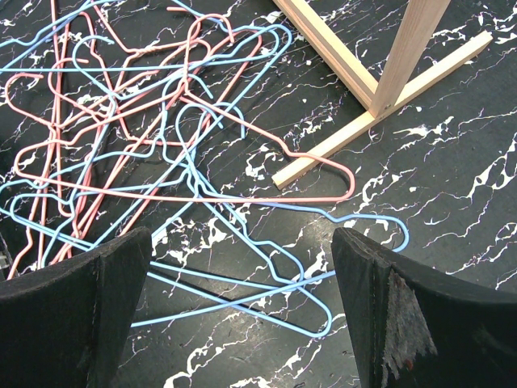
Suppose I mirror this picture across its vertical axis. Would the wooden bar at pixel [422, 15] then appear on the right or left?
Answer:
left
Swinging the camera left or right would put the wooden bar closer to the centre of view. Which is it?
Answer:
right
